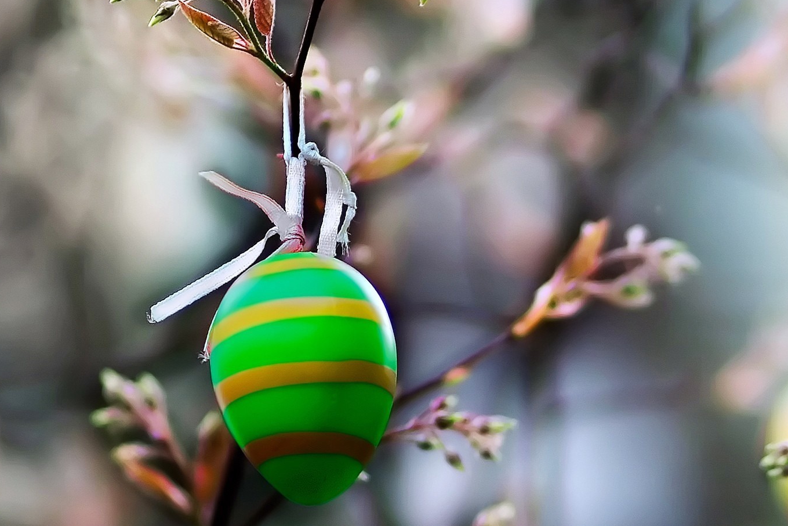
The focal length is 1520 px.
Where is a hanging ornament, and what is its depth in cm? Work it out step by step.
Location: (299, 343)
Endpoints: (286, 92), (316, 504)
Size in the image = √((316 − 286)² + (504 − 92)²) = 413 px
True size ≈ 8.2 cm
Depth = focal length × true size ÷ size in the image = 1520 × 8.2 ÷ 413 = 30.2 cm
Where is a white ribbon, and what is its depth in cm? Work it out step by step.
Location: (278, 217)
Endpoints: (151, 322), (334, 164)
Size in the image = √((334 − 151)² + (322 − 164)²) = 242 px
True size ≈ 5.3 cm
Depth = focal length × true size ÷ size in the image = 1520 × 5.3 ÷ 242 = 33.3 cm
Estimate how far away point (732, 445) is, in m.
0.538
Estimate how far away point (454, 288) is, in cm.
54.2
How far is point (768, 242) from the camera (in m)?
0.559
